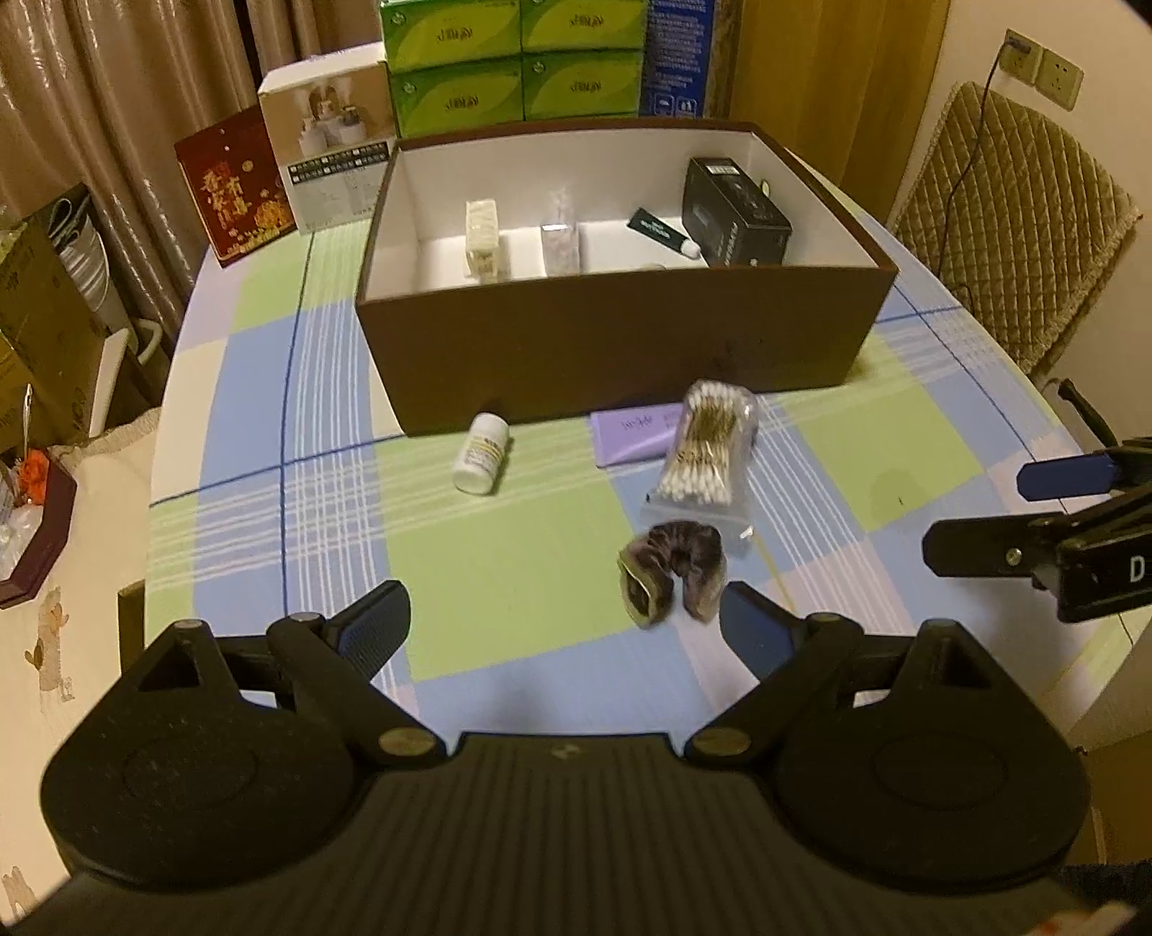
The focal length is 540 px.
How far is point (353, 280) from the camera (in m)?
0.47
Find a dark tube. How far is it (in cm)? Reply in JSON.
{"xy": [659, 230], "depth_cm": 48.0}
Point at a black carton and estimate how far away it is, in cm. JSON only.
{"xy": [734, 213], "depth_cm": 38.9}
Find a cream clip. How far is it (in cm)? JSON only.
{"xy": [484, 238], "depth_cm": 41.9}
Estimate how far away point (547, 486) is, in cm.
34.2
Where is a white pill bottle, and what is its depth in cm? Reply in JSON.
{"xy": [482, 453], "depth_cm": 32.6}
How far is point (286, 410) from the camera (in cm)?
37.9
